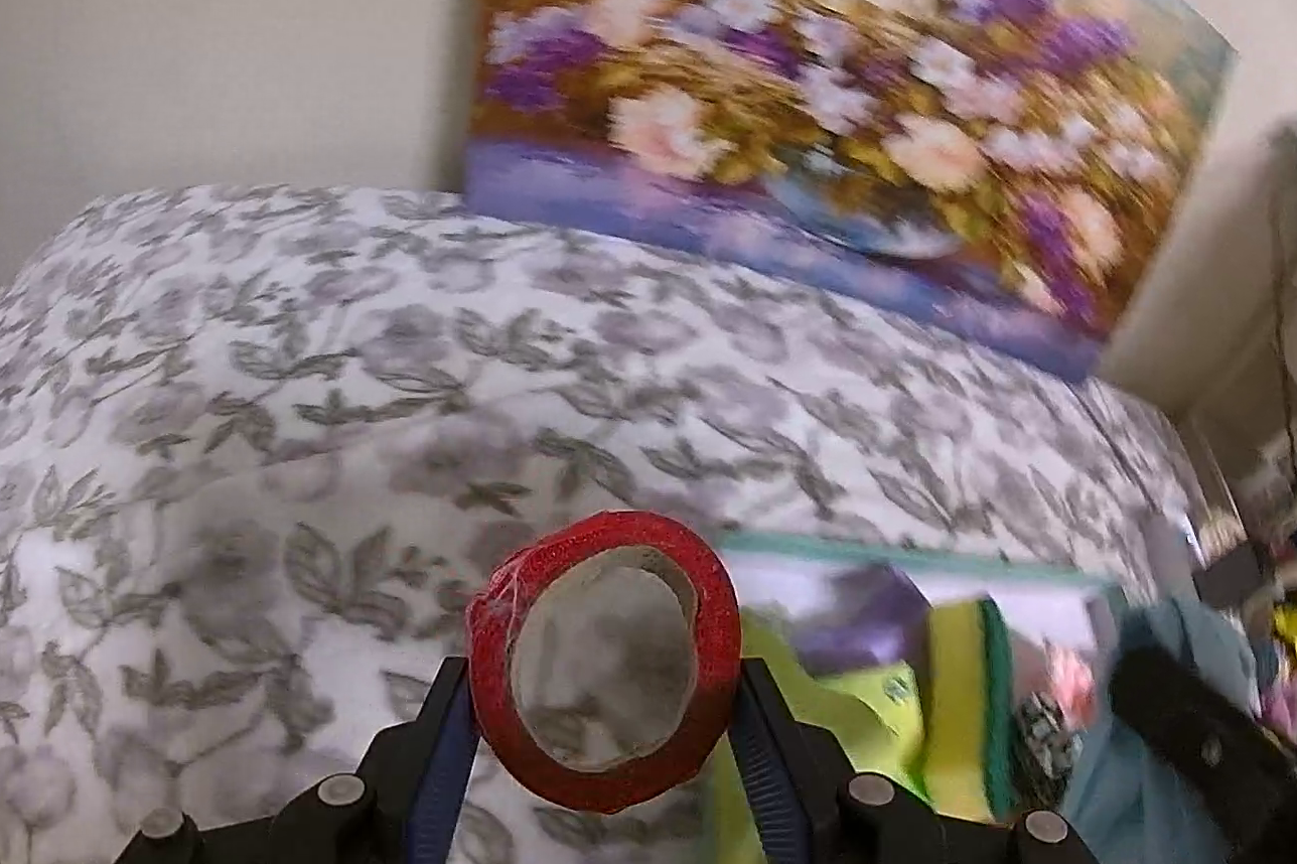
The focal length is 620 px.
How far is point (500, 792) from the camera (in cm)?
23.8
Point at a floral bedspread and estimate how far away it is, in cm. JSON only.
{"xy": [178, 530], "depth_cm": 27.7}
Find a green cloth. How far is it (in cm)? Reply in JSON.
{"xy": [872, 744], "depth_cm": 19.4}
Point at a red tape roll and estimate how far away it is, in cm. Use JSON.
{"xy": [497, 612], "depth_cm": 11.3}
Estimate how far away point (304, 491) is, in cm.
29.8
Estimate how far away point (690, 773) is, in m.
0.111
